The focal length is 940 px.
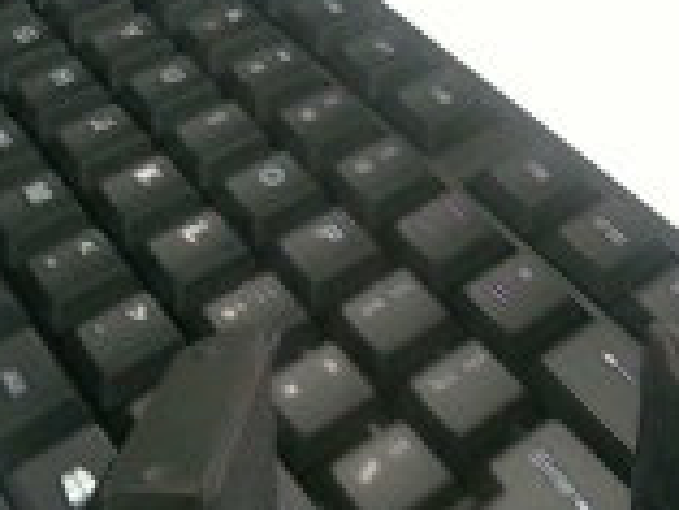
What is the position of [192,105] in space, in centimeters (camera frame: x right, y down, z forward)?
(-3.0, -3.0, 19.7)

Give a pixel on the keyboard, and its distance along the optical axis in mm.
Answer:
(23, 110), 202 mm

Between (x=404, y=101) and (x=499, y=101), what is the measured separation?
0.021 metres

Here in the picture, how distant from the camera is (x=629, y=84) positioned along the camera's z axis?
23.2 centimetres

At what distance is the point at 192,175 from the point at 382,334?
5.7 centimetres

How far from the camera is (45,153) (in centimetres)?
19.7

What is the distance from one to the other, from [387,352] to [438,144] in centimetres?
5.4

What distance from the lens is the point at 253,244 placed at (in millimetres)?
174

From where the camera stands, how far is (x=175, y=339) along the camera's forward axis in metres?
0.156

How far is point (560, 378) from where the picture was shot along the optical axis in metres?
0.146

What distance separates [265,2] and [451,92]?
0.181 ft

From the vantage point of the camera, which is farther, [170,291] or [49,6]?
[49,6]

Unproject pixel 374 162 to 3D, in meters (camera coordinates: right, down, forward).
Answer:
(0.007, -0.017, 0.181)

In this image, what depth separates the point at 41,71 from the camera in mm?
206

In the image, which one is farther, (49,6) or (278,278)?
(49,6)

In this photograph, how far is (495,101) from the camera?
7.75 inches

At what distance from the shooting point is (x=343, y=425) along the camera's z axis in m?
0.144

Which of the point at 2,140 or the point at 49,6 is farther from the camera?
the point at 49,6
